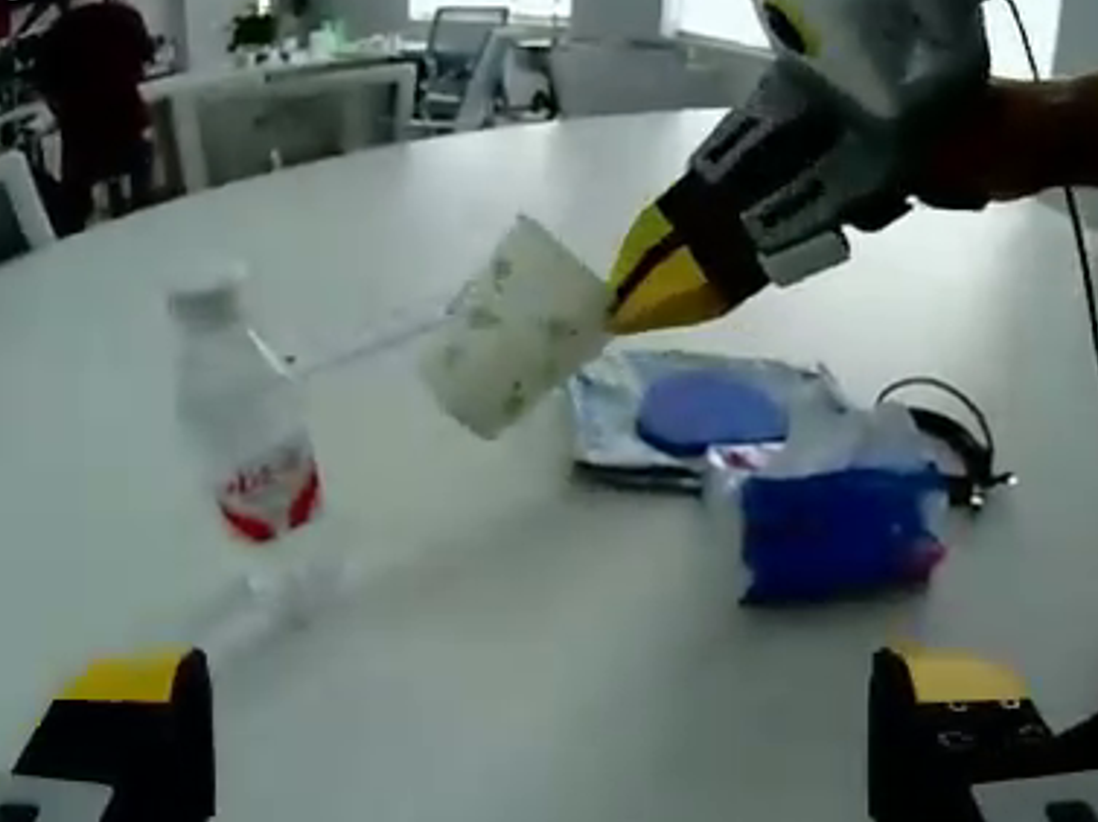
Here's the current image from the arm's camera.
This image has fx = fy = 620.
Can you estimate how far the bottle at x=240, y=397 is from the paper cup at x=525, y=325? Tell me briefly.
My estimate is 122 mm.
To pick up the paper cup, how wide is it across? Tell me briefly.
Around 60 mm across.
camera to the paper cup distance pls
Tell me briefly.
Roughly 262 mm.
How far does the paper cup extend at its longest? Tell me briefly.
About 90 mm.
